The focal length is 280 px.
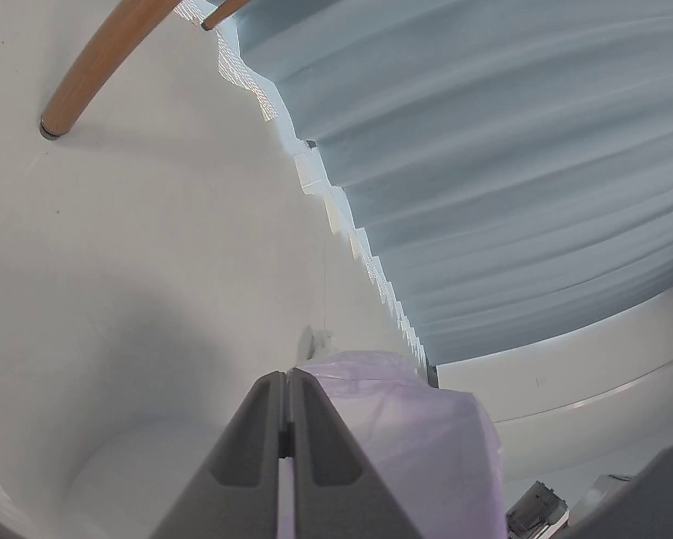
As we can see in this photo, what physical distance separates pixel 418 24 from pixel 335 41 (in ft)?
0.609

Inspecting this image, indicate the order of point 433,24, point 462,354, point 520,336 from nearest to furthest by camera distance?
point 433,24 → point 520,336 → point 462,354

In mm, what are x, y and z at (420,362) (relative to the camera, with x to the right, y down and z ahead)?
(672, 730, 2188)

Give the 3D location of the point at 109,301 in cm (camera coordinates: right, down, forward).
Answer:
(-18.3, 3.2, 18.3)

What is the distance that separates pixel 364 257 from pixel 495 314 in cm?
108.7

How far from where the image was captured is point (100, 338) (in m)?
0.170

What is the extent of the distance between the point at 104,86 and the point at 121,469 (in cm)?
35.6

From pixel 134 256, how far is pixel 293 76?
1.813 ft

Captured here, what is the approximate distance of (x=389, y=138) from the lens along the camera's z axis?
665 millimetres

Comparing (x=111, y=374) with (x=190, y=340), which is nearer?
(x=111, y=374)

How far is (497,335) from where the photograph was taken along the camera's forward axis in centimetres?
198.9

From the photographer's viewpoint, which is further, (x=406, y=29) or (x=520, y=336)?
(x=520, y=336)

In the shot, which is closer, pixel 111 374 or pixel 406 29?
pixel 111 374

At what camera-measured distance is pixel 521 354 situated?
7.664ft

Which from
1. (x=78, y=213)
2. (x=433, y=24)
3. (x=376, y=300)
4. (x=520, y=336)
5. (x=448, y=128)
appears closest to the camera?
(x=78, y=213)

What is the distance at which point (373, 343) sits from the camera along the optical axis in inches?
37.12

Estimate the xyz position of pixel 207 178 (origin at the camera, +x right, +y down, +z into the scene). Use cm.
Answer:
(-16.9, -11.9, 33.0)

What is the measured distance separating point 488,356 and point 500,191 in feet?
6.776

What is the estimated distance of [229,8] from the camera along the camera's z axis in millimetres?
345

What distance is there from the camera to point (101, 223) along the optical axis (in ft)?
0.599

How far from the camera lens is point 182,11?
12.44 inches

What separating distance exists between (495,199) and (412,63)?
0.582m

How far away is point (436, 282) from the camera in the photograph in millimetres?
1299
